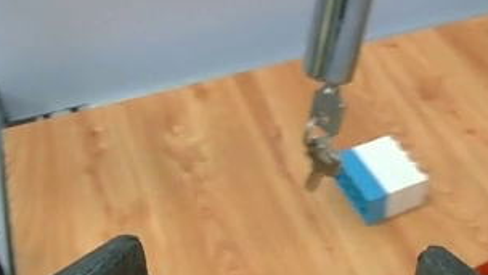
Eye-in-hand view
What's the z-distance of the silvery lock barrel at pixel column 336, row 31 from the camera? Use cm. 26.4
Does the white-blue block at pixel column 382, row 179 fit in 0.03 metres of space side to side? No
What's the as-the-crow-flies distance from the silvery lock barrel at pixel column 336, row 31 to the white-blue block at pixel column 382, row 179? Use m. 0.338
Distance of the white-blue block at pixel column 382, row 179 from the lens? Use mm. 592
